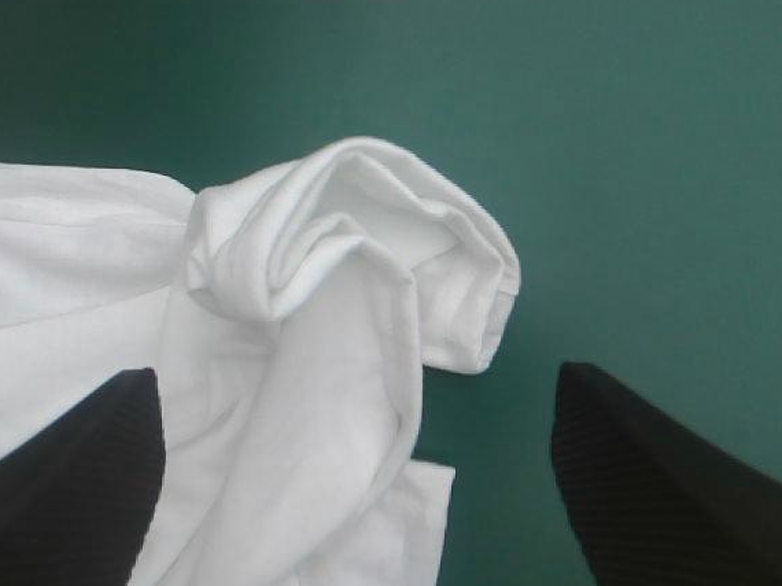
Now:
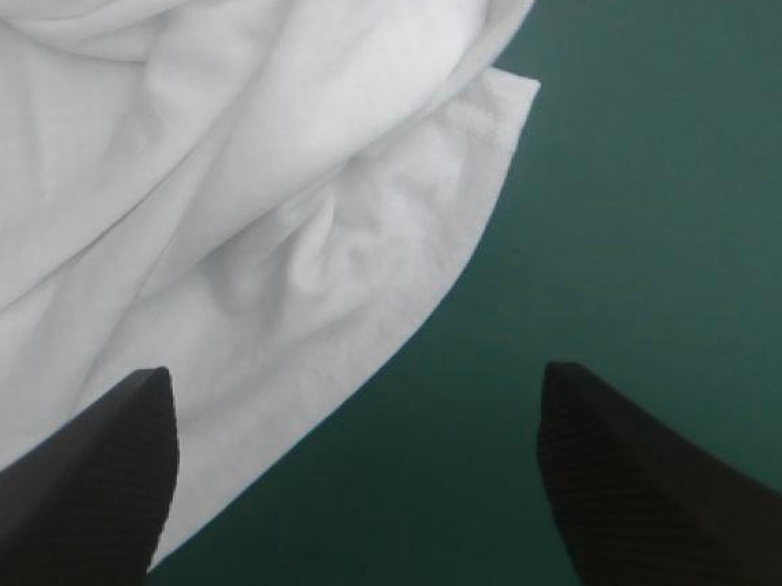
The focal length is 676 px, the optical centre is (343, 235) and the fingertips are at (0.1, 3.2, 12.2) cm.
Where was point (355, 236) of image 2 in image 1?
out of view
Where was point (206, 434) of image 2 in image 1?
out of view
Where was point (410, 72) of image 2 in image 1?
[338, 486]
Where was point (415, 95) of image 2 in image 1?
[347, 499]
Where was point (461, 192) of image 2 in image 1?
[406, 565]
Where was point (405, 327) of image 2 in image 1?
out of view
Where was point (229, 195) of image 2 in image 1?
out of view
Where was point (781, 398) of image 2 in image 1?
out of view
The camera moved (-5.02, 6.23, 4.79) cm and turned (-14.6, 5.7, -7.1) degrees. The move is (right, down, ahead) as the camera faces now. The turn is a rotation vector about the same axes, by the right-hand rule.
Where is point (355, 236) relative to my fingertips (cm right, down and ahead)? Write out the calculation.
Same point in image 1: out of view, so can't triangulate
Estimated depth ≈ 19.9 cm
Right of the camera = (x − centre x) × depth / focal length = (355 − 343) × 19.9 / 676 = 0.4 cm
Down from the camera = (y − centre y) × depth / focal length = (236 − 235) × 19.9 / 676 = 0.0 cm
From the fingertips = (right, down, depth) − fingertips = (0.4, 0.0, 19.9) − (0.1, 3.2, 12.2) = (0.3, -3.2, 7.7) cm
Between the fingers? no
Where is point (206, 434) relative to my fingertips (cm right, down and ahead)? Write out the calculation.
Same point in image 1: out of view, so can't triangulate
Estimated depth ≈ 21.0 cm
Right of the camera = (x − centre x) × depth / focal length = (206 − 343) × 21.0 / 676 = -4.3 cm
Down from the camera = (y − centre y) × depth / focal length = (434 − 235) × 21.0 / 676 = 6.2 cm
From the fingertips = (right, down, depth) − fingertips = (-4.3, 6.2, 21.0) − (0.1, 3.2, 12.2) = (-4.4, 3.0, 8.8) cm
Between the fingers? no
